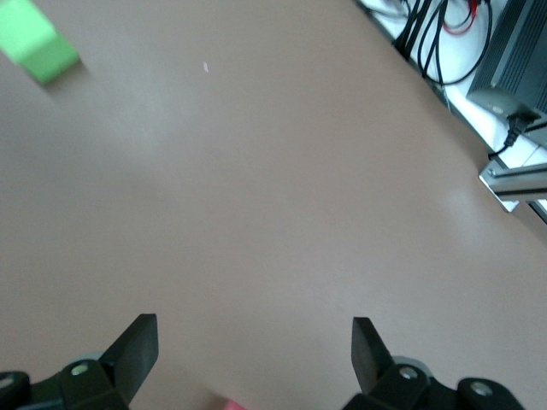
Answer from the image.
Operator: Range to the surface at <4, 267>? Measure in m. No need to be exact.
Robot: 0.42 m.
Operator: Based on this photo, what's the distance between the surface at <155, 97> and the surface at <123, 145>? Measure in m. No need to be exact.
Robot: roughly 0.08 m
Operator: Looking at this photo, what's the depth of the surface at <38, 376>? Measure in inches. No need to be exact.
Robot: Roughly 17 in from the viewpoint.
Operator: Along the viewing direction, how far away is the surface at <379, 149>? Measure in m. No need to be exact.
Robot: Maybe 0.50 m.
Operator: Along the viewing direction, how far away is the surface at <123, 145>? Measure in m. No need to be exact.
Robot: The camera is 0.44 m from the surface at <123, 145>.
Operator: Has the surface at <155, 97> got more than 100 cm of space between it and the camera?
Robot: nope
